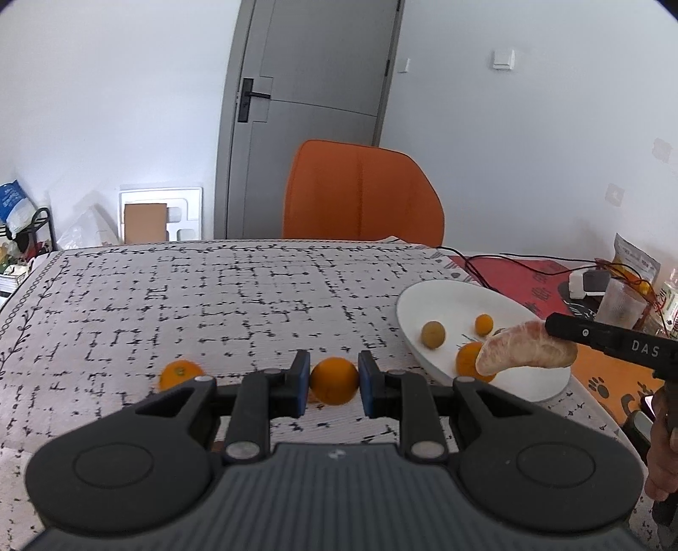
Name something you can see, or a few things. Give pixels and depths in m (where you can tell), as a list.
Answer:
- cup (621, 303)
- white plate (428, 297): 0.349 m
- brownish-green small fruit (433, 334): 0.296 m
- small orange fruit (483, 324): 0.331 m
- patterned tablecloth (212, 305): 0.308 m
- orange chair (360, 195): 0.800 m

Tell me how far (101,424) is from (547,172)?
1.045m

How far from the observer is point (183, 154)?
1.336 meters

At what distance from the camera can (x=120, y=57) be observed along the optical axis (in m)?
0.939

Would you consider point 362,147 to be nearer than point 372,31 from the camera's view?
Yes

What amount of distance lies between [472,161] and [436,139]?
0.251 metres

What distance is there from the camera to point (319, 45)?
1.273 metres

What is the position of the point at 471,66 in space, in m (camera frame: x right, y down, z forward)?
(0.531, -0.853, 0.943)

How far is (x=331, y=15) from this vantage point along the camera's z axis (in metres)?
1.191

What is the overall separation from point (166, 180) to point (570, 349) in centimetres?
167.0

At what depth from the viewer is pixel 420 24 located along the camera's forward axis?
45.88 inches

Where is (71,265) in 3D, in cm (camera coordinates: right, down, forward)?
(-36.8, -2.5, 32.1)

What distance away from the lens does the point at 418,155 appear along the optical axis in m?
1.339

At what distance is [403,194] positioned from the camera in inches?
32.52

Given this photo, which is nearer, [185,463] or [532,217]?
[185,463]

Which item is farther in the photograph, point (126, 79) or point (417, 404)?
point (126, 79)

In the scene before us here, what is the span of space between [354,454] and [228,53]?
5.469 ft

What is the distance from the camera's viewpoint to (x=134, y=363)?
0.215 meters
